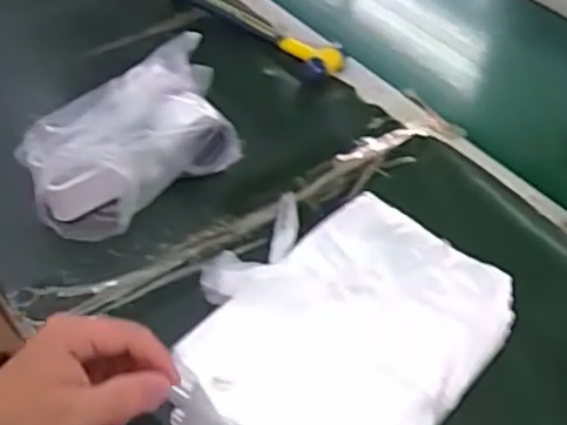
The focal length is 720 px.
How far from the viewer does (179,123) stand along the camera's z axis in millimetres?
603

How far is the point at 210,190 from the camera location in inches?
25.20

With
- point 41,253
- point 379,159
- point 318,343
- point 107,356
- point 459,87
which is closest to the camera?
point 107,356

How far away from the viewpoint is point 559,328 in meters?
0.536

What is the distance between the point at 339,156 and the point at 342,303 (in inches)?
8.10

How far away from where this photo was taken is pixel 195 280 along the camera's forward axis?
56.6 cm

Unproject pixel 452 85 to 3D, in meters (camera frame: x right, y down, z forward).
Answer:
(0.567, -0.428, 2.436)

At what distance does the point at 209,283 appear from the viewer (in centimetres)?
53.1

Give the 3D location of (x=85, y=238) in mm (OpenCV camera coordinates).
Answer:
(-162, 22, 582)

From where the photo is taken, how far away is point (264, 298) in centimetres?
49.0

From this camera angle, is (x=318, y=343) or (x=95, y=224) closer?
(x=318, y=343)

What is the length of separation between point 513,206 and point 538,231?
3.2 cm

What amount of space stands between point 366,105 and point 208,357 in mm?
362

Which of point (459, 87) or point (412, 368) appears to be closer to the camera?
point (412, 368)

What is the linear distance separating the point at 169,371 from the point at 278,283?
0.111 m

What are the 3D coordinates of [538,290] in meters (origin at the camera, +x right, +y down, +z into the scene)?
(0.191, 0.059, 0.549)

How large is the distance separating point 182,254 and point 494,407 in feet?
0.851

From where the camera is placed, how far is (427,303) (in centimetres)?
50.8

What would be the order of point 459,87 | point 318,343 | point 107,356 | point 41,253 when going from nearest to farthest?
point 107,356
point 318,343
point 41,253
point 459,87

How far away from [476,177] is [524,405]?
0.212 metres

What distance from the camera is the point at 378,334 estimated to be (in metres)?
0.487

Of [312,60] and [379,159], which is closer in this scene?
[379,159]

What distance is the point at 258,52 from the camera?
2.533 ft
